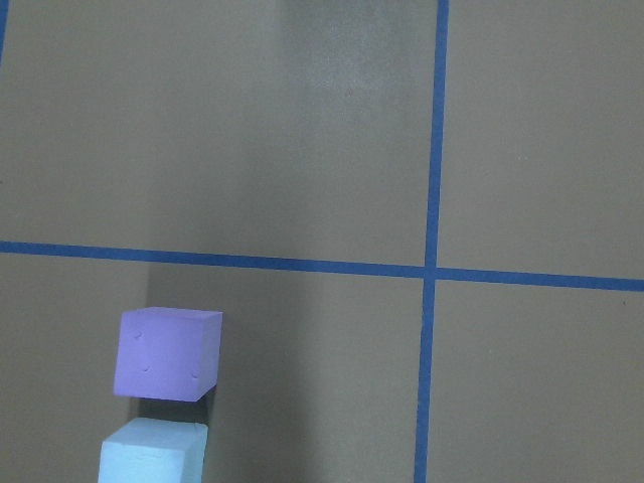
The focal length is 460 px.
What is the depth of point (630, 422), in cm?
38.5
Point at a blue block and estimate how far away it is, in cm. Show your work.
Location: (151, 450)
Edges: (102, 450), (203, 450)
Size in the image = 203 - 102 = 101 px
Real size ≈ 7.6 cm
Depth = focal length * real size / size in the image = 460 * 7.6 / 101 = 34.6 cm
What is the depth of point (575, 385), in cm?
38.8
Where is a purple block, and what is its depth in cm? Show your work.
Location: (168, 346)
Edges: (118, 349), (219, 358)
Size in the image = sqrt((219 - 118)^2 + (358 - 349)^2) = 101 px
Real size ≈ 8.0 cm
Depth = focal length * real size / size in the image = 460 * 8.0 / 101 = 36.4 cm
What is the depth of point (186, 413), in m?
0.393
